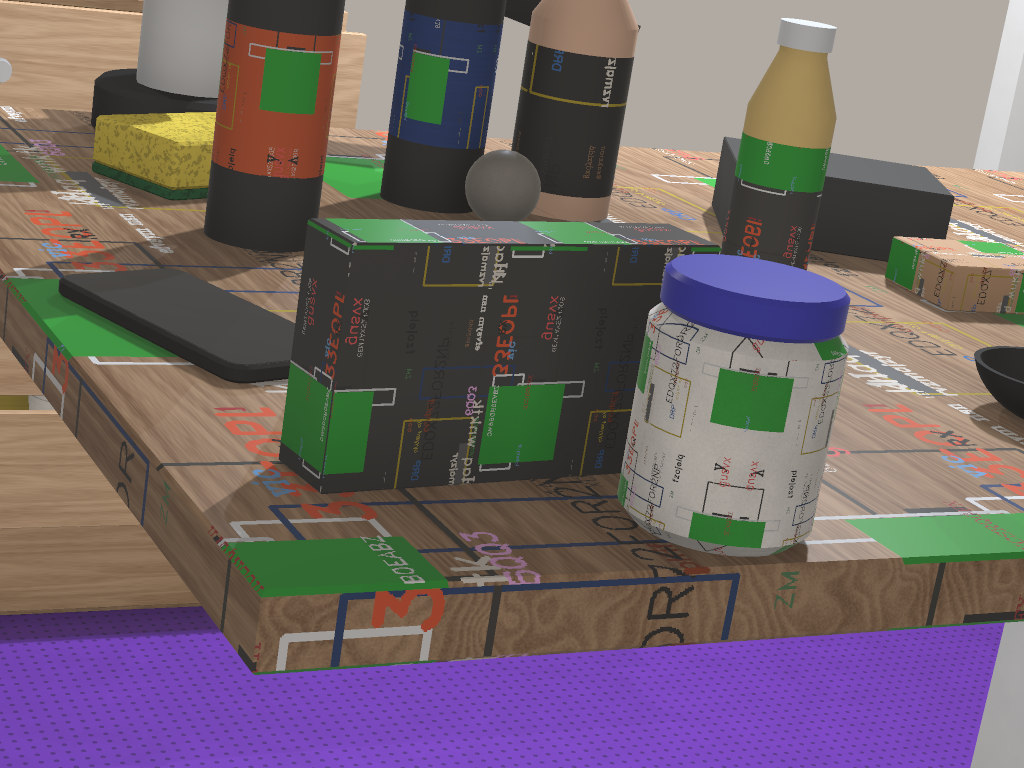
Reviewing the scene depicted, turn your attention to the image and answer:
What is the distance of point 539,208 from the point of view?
1250 mm

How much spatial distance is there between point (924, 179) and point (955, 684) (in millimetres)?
1590

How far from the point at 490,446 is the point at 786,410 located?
0.12 meters

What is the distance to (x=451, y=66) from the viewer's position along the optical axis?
1.19 metres

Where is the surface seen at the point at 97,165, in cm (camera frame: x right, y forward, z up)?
(-24.2, 117.4, 12.8)

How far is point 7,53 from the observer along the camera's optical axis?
7.209ft

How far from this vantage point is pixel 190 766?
87.42 inches

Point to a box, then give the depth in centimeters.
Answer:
(469, 349), 73.4 centimeters

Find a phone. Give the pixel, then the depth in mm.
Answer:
[190,320], 880 mm

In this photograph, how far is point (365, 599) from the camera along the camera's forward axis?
64.8 cm

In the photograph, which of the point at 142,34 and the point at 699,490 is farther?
the point at 142,34

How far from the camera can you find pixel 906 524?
0.79 meters

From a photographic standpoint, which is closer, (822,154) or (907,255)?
(822,154)

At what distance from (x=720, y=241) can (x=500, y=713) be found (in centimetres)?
131.0

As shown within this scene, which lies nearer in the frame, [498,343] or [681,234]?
[498,343]

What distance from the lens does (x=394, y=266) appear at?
0.70 metres

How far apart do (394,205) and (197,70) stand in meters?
0.17

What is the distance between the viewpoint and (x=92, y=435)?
80.0cm

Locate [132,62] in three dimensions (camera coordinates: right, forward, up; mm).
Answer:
(-427, 2260, 362)
